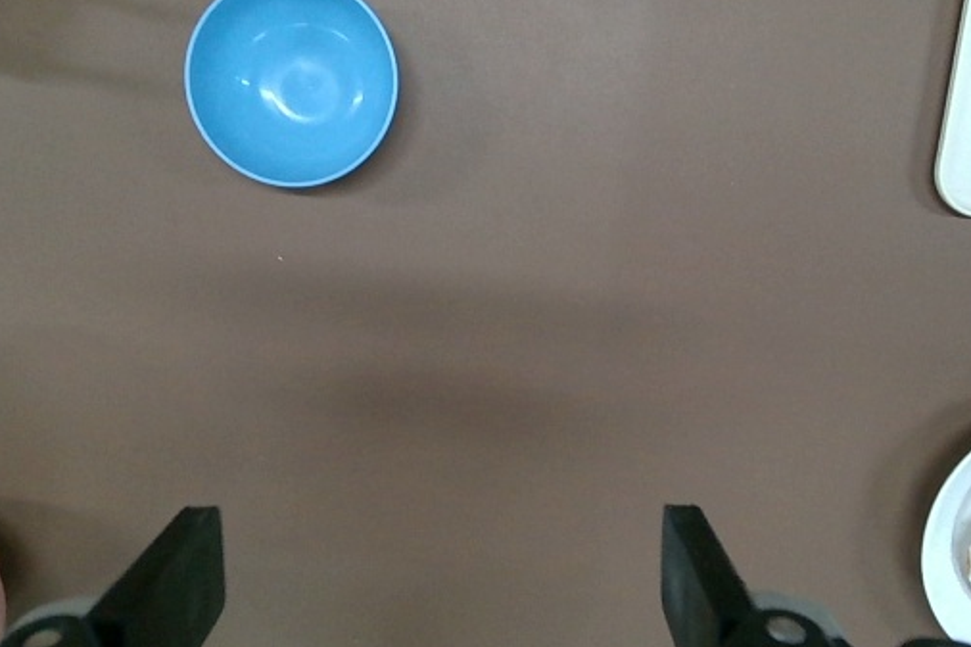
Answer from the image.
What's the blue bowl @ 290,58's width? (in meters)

My estimate is 0.134 meters.

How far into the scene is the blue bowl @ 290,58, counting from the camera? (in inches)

Its depth is about 19.8 inches.

